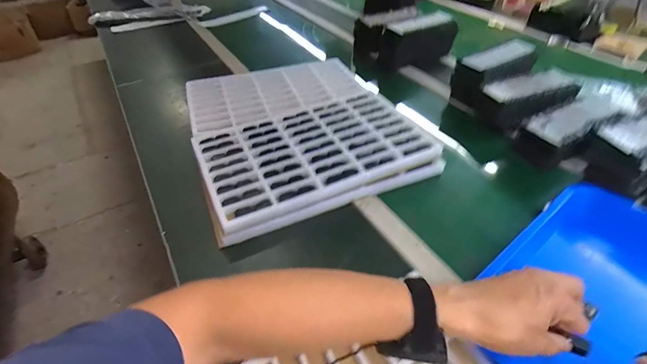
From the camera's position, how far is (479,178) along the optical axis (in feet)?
2.113

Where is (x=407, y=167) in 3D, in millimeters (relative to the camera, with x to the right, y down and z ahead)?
(153, -26, 621)

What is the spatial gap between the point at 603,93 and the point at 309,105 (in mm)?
718

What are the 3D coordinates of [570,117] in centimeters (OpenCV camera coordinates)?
(46.7, -12.2, 64.3)

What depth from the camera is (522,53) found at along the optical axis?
789 millimetres

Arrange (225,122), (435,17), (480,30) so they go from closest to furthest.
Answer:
(225,122) < (435,17) < (480,30)

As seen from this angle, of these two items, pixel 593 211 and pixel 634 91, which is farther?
pixel 634 91

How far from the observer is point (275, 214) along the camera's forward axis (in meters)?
0.539

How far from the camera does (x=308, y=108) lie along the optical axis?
769 mm

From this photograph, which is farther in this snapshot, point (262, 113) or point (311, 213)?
point (262, 113)

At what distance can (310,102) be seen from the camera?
79.5cm

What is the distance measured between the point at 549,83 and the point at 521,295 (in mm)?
592

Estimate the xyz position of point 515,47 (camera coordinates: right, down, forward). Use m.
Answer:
(0.449, -0.314, 0.797)

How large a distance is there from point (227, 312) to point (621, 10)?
1.477 metres

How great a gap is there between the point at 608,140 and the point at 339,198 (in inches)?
17.27

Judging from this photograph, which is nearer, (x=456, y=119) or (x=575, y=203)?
(x=575, y=203)

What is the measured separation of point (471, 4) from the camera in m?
1.374

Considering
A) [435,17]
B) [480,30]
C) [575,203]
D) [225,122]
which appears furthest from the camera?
[480,30]

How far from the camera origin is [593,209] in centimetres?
56.5

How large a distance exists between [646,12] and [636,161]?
2.023m

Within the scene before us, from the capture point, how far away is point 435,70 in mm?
1040

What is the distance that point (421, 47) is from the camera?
0.982 meters

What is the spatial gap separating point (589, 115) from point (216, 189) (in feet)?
2.290
